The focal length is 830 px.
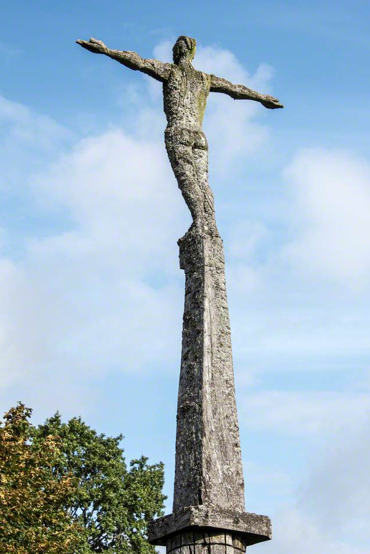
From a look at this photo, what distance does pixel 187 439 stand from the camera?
849 cm

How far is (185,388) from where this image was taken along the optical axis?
29.0 ft

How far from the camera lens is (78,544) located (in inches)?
1084

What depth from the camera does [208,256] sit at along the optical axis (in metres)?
9.47

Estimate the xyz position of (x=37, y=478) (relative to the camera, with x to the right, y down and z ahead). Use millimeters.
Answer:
(-4028, 5501, 22867)

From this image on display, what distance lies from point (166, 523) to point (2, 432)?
13.9 m

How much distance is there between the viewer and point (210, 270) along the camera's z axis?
942 centimetres

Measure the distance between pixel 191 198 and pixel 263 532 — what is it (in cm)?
396

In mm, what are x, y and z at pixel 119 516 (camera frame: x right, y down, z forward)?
(-2388, 8737, 30622)

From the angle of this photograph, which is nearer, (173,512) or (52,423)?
(173,512)

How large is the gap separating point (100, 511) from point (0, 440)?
10.8 metres

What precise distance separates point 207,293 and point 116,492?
23440 mm

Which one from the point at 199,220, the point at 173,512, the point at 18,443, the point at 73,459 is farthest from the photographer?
the point at 73,459

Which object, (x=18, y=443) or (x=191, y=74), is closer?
(x=191, y=74)

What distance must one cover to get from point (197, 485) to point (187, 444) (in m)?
0.49

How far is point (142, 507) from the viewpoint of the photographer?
31486 millimetres

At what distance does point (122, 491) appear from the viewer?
3124cm

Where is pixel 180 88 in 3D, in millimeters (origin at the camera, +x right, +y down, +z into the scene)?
(-53, -2429, 10731)

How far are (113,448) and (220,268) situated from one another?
78.5 ft

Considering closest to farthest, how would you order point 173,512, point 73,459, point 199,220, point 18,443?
point 173,512 < point 199,220 < point 18,443 < point 73,459

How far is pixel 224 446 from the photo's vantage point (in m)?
8.44

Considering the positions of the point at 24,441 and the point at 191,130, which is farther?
the point at 24,441

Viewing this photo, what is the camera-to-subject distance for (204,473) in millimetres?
8123
